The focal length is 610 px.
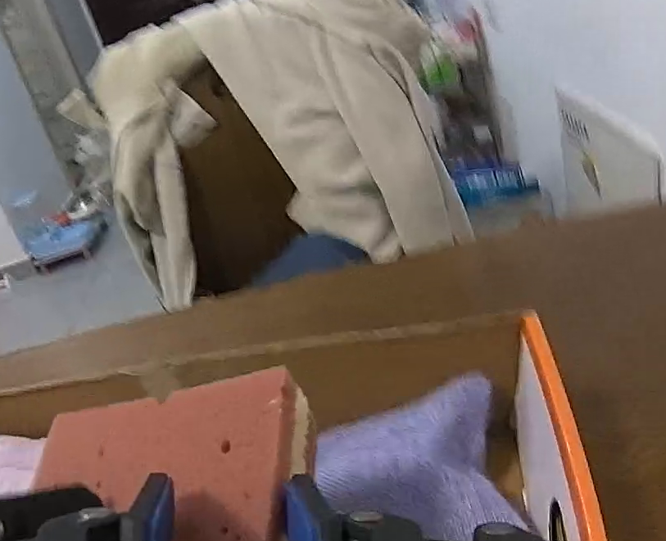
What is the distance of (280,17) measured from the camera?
0.85m

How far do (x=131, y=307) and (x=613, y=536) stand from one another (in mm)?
2055

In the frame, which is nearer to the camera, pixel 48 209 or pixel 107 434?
pixel 107 434

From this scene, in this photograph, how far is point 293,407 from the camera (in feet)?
0.52

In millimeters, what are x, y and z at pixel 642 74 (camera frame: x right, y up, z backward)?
(504, 321, -853)

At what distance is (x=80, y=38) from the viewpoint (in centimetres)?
381.5

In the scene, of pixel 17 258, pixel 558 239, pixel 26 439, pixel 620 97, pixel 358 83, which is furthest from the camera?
pixel 17 258

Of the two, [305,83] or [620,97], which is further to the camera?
[620,97]

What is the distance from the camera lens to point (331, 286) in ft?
1.47

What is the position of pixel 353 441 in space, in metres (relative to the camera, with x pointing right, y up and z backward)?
(0.010, -0.074, -0.258)

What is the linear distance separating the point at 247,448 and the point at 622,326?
27.4 cm

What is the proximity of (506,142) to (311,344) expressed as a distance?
1628 millimetres

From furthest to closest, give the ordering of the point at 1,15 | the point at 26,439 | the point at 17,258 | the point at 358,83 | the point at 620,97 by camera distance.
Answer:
the point at 1,15
the point at 17,258
the point at 620,97
the point at 358,83
the point at 26,439

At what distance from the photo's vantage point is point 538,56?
129.6 cm

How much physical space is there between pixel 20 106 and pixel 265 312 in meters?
2.97

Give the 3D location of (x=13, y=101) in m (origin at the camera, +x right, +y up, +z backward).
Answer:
(-1.589, 0.920, -2.734)

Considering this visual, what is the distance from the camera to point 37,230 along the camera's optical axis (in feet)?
8.76

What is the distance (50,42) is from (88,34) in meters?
0.64

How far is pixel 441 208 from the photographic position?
3.025ft

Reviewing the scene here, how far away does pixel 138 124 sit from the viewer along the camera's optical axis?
2.882 ft

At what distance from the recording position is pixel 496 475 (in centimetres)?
26.1

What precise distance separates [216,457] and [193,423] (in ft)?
0.05

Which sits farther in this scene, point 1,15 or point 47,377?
point 1,15
